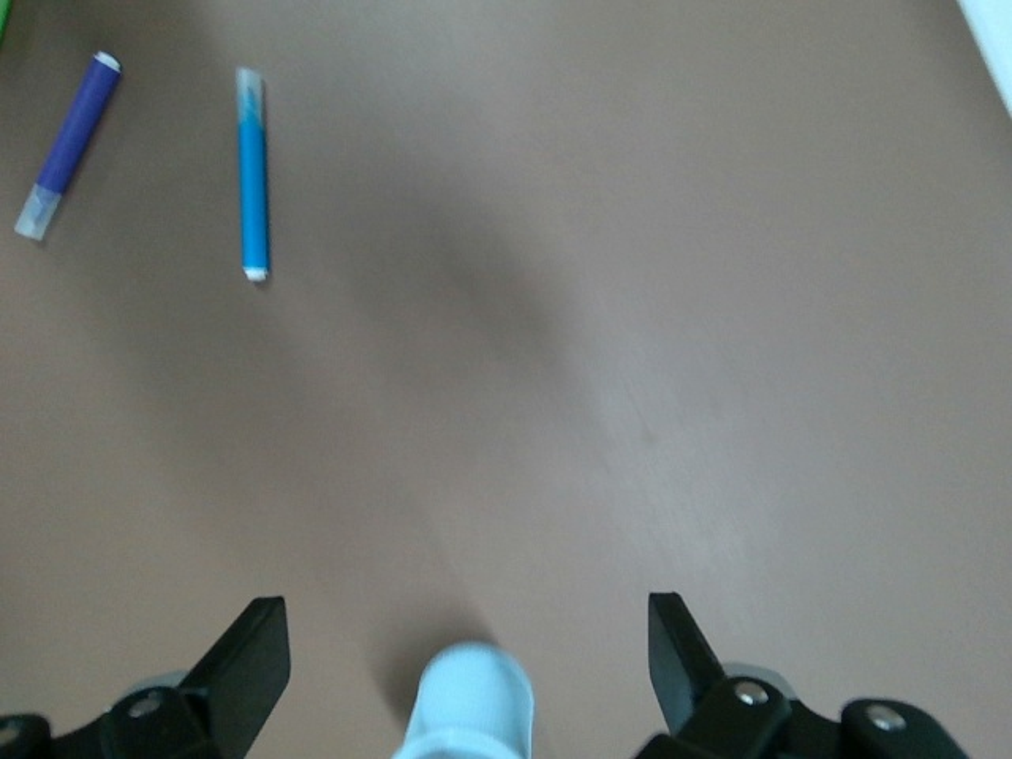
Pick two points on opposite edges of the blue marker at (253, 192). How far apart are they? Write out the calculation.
True span ≈ 13.8 cm
Opposite edges: (249, 70), (256, 281)
Span in the image = √((256 − 249)² + (281 − 70)²) = 211 px
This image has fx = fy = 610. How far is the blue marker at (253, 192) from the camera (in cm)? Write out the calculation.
Depth = focal length × true span ÷ span in the image = 610 × 13.8 ÷ 211 = 39.9 cm
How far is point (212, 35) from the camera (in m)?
0.398
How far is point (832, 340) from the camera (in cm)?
38.7
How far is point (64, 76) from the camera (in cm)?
40.7
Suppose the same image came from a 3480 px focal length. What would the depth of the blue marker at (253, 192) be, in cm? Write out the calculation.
Depth = focal length × true span ÷ span in the image = 3480 × 13.8 ÷ 211 = 227.6 cm
